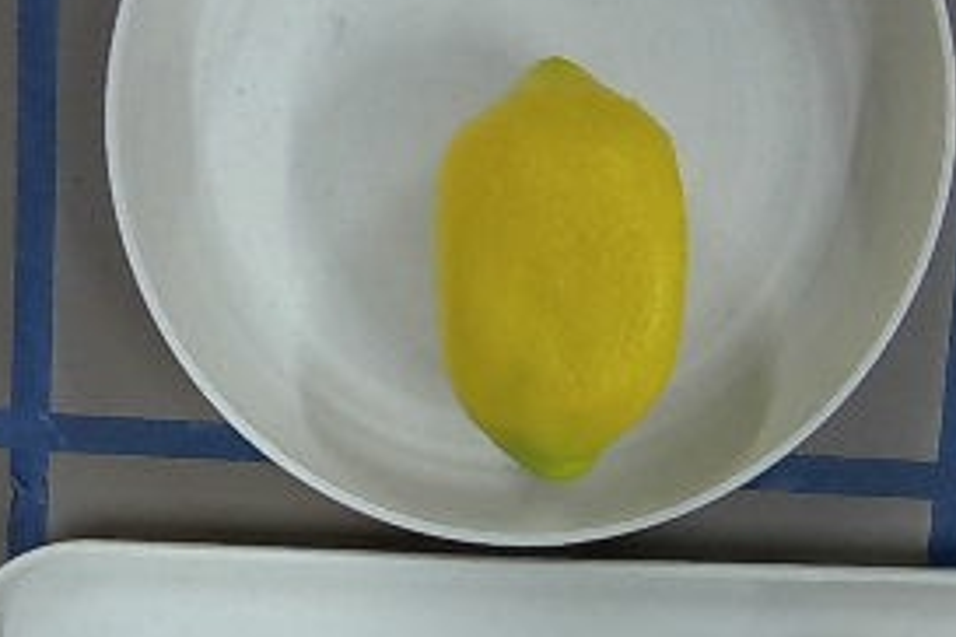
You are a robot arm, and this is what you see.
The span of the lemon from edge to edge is five centimetres.
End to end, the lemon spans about ten centimetres.
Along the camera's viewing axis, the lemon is thirty-five centimetres out.
